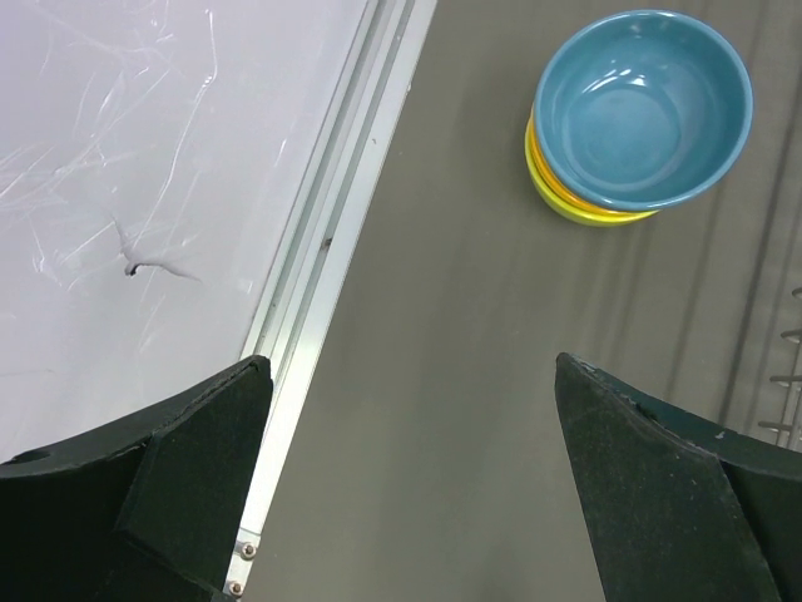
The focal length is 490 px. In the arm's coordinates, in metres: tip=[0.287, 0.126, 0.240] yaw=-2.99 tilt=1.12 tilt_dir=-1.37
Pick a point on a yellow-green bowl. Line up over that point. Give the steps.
Yellow-green bowl: pixel (569, 212)
Going straight down, the gripper lands at: (448, 400)
Offset right in the picture ≈ 0.085 m
Offset up in the picture ≈ 0.118 m
Picture right, in the arm's axes = (cos(yaw), sin(yaw)) = (cos(-2.99), sin(-2.99)) = (-0.989, -0.151)
Picture up, in the arm's axes = (-sin(yaw), cos(yaw)) = (0.151, -0.989)
Move = offset right · picture right + offset up · picture up = 0.085 · (-0.989, -0.151) + 0.118 · (0.151, -0.989) = (-0.066, -0.130) m
New position = tip + move = (0.287, 0.126) + (-0.066, -0.130) = (0.221, -0.004) m
Length of the move = √((-0.066)² + (-0.130)²) = 0.146 m
Lined up before the move (within 0.02 m)? 0.146 ≥ 0.02, so no
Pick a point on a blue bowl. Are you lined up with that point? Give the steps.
Blue bowl: pixel (644, 97)
Going straight down, the gripper lands at: (448, 400)
Offset right in the picture ≈ 0.132 m
Offset up in the picture ≈ 0.181 m
Picture right, in the arm's axes = (cos(yaw), sin(yaw)) = (cos(-2.99), sin(-2.99)) = (-0.989, -0.151)
Picture up, in the arm's axes = (-sin(yaw), cos(yaw)) = (0.151, -0.989)
Move = offset right · picture right + offset up · picture up = 0.132 · (-0.989, -0.151) + 0.181 · (0.151, -0.989) = (-0.103, -0.199) m
New position = tip + move = (0.287, 0.126) + (-0.103, -0.199) = (0.184, -0.073) m
Length of the move = √((-0.103)² + (-0.199)²) = 0.224 m
Lined up (within 0.02 m)? 0.224 ≥ 0.02, so no
